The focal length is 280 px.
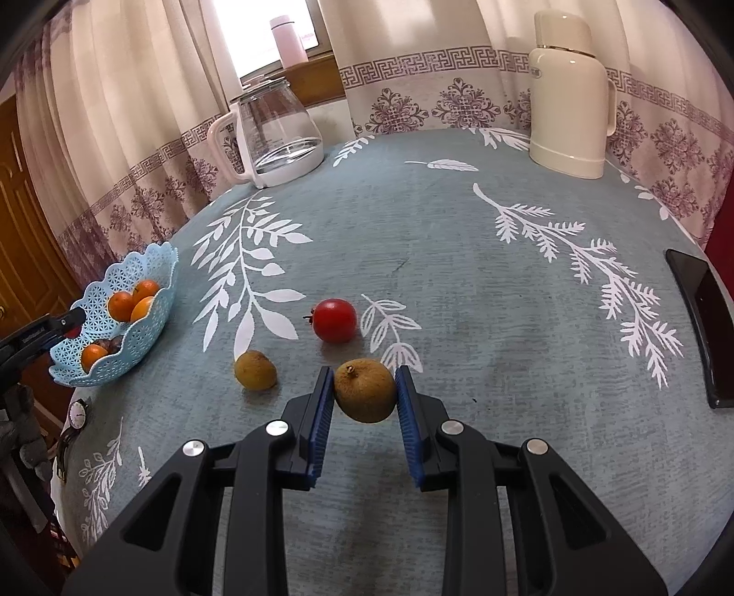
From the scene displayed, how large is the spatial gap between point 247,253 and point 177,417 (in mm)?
200

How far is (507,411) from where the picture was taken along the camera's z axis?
0.13m

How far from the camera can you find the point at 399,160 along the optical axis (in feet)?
1.26

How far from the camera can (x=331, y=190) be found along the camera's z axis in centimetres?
35.3

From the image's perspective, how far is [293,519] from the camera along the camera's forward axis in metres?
0.11

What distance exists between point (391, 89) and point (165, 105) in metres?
0.63

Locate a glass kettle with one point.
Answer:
[275,133]

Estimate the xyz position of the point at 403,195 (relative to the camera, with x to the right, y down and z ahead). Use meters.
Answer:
(0.043, -0.122, 0.303)

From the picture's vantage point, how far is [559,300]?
0.16m

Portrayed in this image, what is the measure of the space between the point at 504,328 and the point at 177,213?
3.221ft

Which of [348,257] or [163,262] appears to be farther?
[163,262]

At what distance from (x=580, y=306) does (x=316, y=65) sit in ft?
2.25

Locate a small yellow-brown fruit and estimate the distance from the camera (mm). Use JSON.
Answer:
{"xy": [255, 369], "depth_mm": 161}

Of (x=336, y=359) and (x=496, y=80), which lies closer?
(x=336, y=359)

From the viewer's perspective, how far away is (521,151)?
0.36 m

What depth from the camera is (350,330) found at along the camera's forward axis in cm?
17.6

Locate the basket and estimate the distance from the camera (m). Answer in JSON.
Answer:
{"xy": [138, 330], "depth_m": 0.180}

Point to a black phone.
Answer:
(707, 321)

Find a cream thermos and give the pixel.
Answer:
(569, 92)

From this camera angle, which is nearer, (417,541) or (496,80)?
(417,541)

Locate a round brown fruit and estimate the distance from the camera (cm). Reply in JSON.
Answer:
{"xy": [365, 391], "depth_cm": 10.3}

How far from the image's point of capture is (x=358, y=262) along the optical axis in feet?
0.79

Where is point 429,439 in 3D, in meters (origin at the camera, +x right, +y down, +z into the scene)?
(0.018, 0.038, 0.070)
